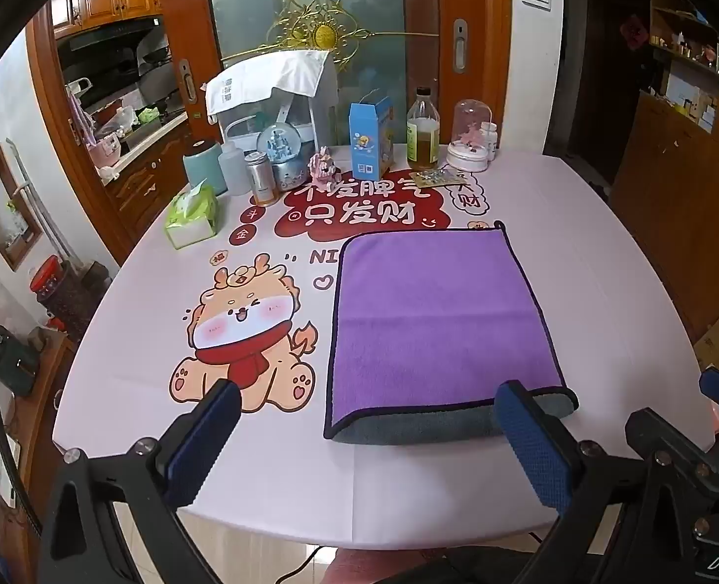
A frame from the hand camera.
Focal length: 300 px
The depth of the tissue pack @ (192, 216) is 51.4 cm.
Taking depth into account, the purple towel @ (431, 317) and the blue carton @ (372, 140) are 38.9 cm apart.
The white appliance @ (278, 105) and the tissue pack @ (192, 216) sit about 32.5 cm from each other.
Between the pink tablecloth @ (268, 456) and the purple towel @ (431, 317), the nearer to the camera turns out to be the pink tablecloth.
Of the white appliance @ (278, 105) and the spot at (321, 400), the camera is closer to the spot at (321, 400).
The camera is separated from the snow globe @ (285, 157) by 59.3 cm.
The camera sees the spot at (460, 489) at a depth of 24.9 cm.
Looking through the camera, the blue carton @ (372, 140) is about 56.1 cm away.
